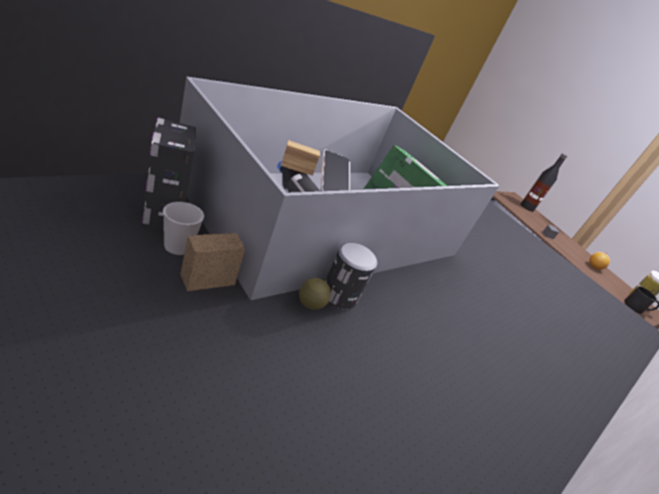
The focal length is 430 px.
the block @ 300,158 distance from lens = 0.962 metres.
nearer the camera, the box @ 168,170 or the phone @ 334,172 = The box.
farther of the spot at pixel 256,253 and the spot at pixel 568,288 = The spot at pixel 568,288.
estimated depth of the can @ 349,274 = 0.749 metres.
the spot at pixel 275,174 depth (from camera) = 1.116 metres.
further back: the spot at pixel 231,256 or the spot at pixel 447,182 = The spot at pixel 447,182.
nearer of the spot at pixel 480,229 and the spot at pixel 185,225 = The spot at pixel 185,225.
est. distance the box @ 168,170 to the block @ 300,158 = 0.314 metres.
